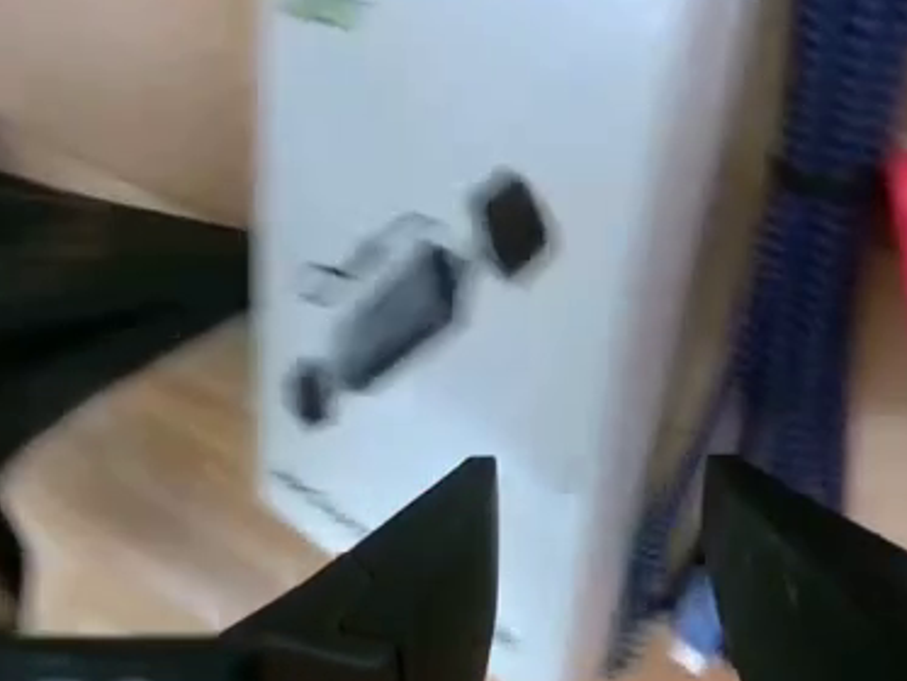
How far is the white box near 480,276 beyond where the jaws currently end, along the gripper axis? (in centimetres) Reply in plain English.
Estimated 1.7 centimeters.

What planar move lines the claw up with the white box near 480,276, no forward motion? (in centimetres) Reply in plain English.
Jog 1.8 centimeters to the left and 2.7 centimeters up.

